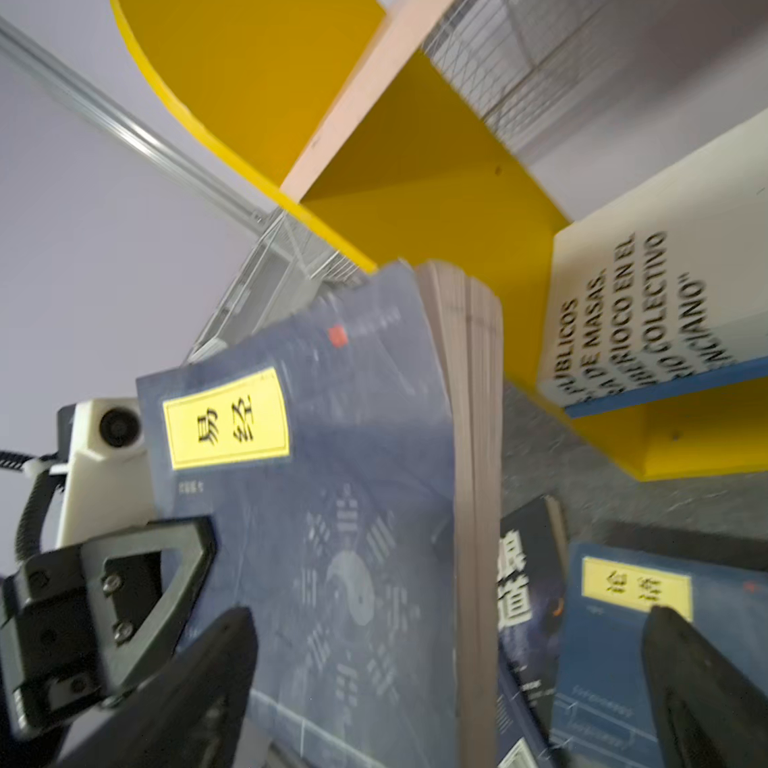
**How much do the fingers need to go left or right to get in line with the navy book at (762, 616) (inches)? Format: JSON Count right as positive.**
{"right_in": 8.5}

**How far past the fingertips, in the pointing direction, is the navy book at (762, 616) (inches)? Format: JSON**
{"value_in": 5.6}

